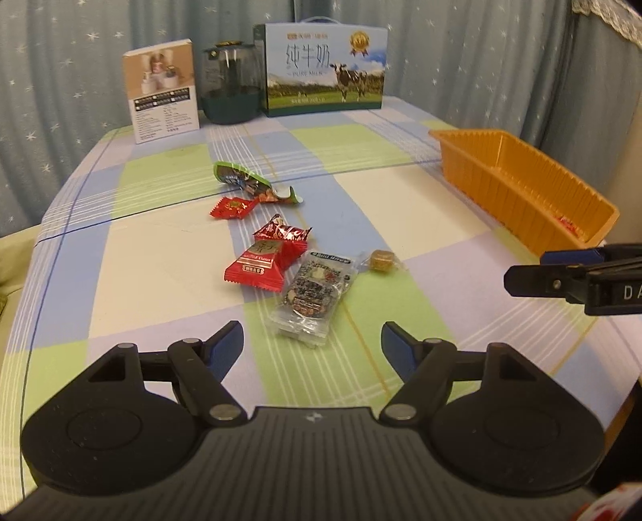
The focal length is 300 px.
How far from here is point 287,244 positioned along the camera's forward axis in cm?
25.9

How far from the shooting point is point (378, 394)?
0.606ft

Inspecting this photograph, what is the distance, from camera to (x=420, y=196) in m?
0.368

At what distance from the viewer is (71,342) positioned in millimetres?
192

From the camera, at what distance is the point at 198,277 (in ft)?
0.844

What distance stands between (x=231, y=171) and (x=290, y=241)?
0.138m

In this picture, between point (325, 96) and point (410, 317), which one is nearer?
point (410, 317)

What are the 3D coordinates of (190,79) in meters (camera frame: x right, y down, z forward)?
(-0.229, -0.327, 0.460)

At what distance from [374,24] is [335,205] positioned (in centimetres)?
69.7

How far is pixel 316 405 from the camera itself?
0.180 metres

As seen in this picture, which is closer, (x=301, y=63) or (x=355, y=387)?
(x=355, y=387)

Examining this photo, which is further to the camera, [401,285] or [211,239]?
[211,239]

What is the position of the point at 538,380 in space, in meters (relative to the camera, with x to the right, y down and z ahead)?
(0.063, 0.036, 0.060)

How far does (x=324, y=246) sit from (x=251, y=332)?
115mm

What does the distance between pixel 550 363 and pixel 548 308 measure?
67mm

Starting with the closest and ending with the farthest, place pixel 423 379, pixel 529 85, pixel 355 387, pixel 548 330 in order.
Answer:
pixel 423 379 → pixel 355 387 → pixel 548 330 → pixel 529 85

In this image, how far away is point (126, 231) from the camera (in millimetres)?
300

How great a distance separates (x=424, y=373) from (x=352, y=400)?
126 millimetres

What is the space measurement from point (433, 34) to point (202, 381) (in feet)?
3.458

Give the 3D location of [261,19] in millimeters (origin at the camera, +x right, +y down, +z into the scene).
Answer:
(-121, -546, 532)

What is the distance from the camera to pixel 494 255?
29.0cm

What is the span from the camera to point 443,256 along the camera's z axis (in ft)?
0.942

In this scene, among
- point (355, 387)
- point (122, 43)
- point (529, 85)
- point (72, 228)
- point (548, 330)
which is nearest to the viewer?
point (355, 387)
